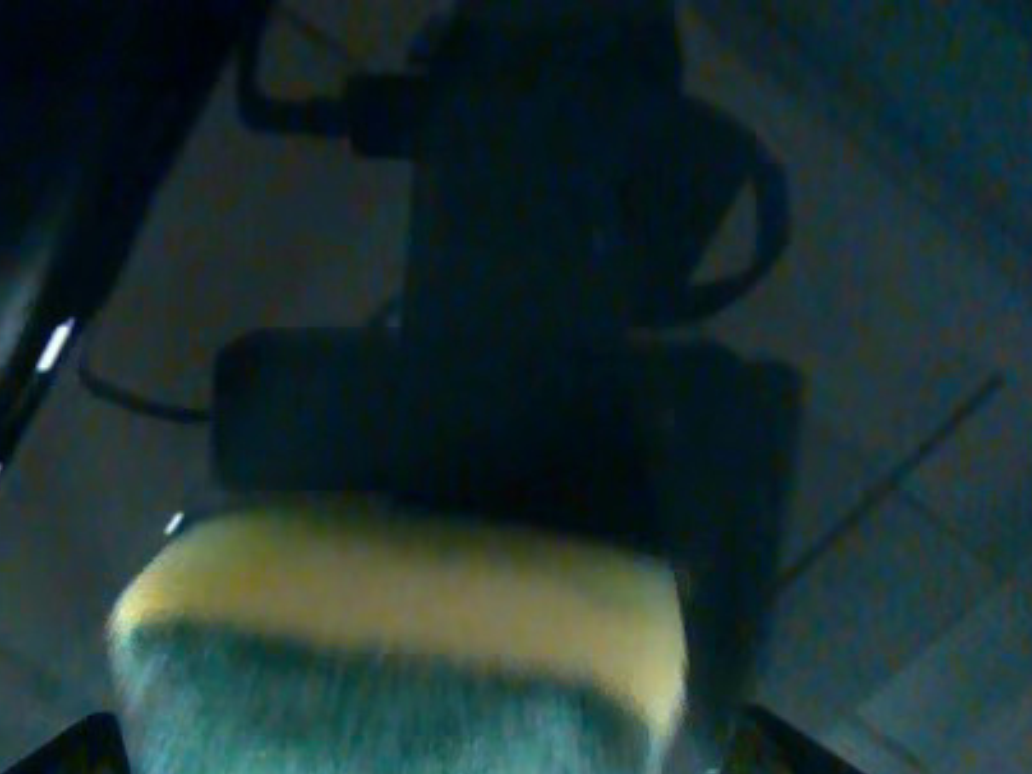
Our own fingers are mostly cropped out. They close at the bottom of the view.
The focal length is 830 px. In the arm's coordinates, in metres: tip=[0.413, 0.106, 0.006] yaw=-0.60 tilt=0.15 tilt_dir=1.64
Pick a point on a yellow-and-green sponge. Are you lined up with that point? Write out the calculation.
Yellow-and-green sponge: at (407, 670)
Spot straight below the gripper: (432, 695)
Offset right in the image ≈ -0.001 m
Offset up in the image ≈ 0.017 m
Image right, in the arm's axes = (cos(yaw), sin(yaw)) = (cos(-0.60), sin(-0.60)) = (0.825, -0.565)
Image up, in the arm's axes = (-sin(yaw), cos(yaw)) = (0.565, 0.825)
Move = offset right × image right + offset up × image up = -0.001 × (0.825, -0.565) + 0.017 × (0.565, 0.825) = (0.009, 0.015) m
Goal = tip + move = (0.413, 0.106) + (0.009, 0.015) = (0.422, 0.121) m
Distance to move = √(0.009² + 0.015²) = 0.017 m
Lined up (within 0.02 m)? 0.017 < 0.02, so yes
